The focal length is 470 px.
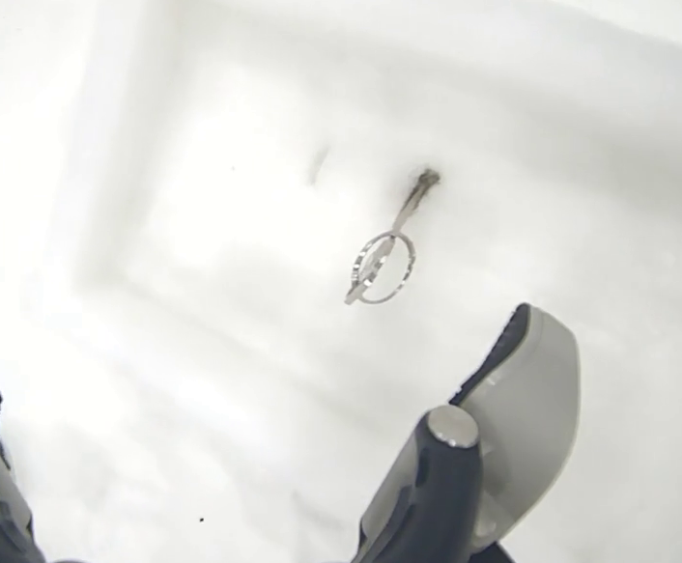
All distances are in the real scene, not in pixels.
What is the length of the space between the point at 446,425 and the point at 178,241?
14.7 centimetres

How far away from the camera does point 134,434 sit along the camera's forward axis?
0.24 metres

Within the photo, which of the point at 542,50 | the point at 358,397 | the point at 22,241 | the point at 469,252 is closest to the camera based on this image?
the point at 542,50

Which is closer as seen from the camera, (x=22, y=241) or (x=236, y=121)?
(x=236, y=121)

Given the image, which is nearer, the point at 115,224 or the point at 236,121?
the point at 236,121

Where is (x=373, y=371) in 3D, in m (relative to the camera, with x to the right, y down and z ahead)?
(0.012, 0.036, 0.189)

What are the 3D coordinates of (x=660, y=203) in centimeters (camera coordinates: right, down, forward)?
(9.5, -2.3, 15.9)

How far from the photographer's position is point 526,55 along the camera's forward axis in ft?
0.47

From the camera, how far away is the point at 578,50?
142mm

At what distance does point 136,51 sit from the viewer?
189mm

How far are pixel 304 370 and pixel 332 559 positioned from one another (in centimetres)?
10.6

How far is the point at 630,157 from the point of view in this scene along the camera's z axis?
0.16 metres

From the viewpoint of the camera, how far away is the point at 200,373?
0.21m

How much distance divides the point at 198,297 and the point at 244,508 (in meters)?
0.12

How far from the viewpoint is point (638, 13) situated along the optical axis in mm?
154

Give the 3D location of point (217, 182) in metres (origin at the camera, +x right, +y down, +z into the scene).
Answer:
(-0.051, -0.041, 0.186)

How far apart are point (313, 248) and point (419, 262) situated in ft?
0.13

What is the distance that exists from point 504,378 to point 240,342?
0.13 metres

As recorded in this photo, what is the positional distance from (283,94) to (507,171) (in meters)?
0.08

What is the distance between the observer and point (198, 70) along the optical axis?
182 millimetres

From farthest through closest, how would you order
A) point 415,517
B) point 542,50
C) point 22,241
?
point 22,241
point 542,50
point 415,517

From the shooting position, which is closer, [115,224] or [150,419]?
[115,224]

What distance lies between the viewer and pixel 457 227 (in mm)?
172
